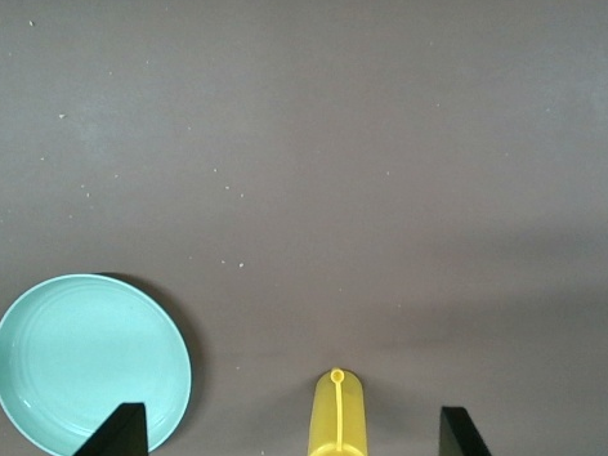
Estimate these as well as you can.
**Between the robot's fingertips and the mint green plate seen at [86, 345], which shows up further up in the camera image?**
In the camera image, the mint green plate seen at [86, 345] appears further up.

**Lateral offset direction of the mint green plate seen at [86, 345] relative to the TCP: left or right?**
Pretty sure it's left.

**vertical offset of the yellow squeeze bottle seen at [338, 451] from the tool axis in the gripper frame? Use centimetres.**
Move the gripper 13.0 cm down.

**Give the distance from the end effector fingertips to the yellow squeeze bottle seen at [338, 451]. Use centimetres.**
Distance is 24.1 cm.

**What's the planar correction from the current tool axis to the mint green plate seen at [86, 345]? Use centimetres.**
Move the gripper 23.5 cm left and 9.2 cm down.

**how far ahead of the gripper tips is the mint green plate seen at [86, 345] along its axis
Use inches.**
About 13.1 in, forward only.

